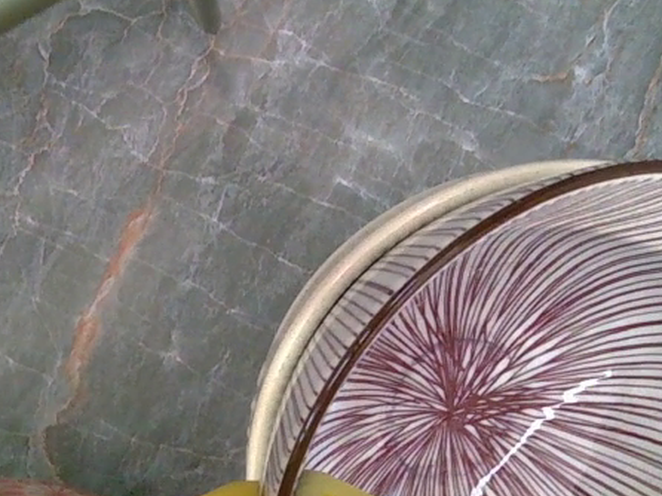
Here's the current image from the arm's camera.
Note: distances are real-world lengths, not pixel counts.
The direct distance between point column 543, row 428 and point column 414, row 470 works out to 0.034m.
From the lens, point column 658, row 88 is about 0.172m away.
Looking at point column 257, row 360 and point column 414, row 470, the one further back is point column 257, row 360.
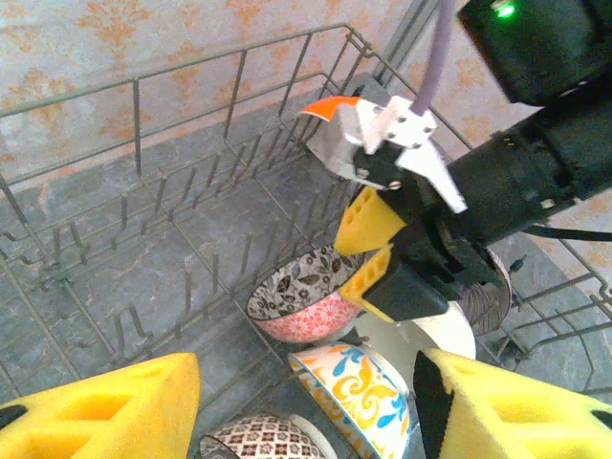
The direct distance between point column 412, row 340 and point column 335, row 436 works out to 0.119m.
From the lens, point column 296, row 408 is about 0.363m away.
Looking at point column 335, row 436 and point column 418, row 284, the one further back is point column 335, row 436.
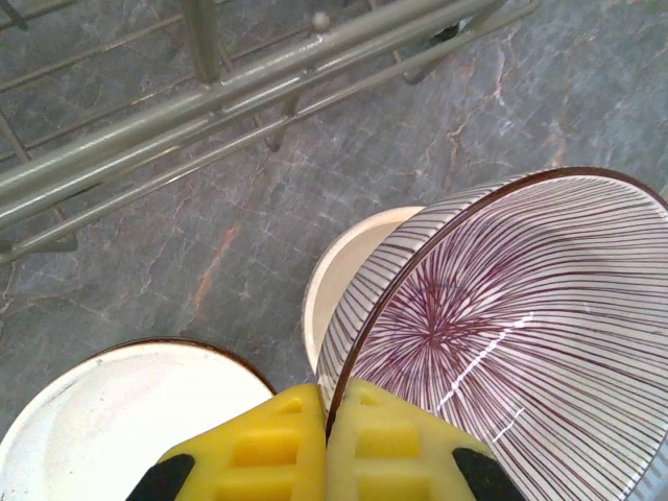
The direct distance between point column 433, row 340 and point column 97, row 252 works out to 0.191m.
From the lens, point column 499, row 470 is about 0.058m away.
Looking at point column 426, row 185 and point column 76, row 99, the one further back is point column 426, row 185.
